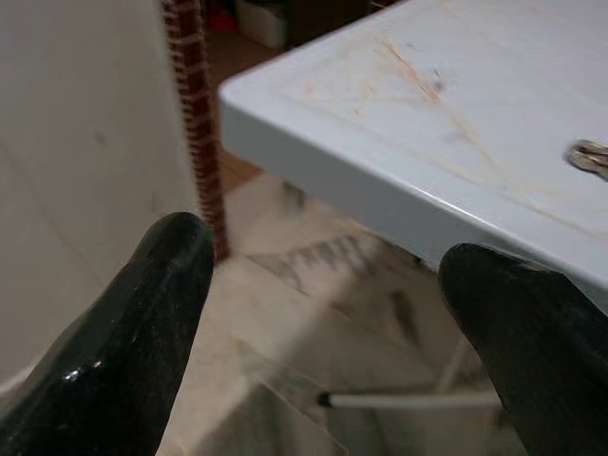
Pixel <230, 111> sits 26.0 centimeters from the camera.
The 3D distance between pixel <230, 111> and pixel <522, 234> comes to 19.1 centimeters.
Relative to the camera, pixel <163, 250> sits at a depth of 7.9 centimeters.
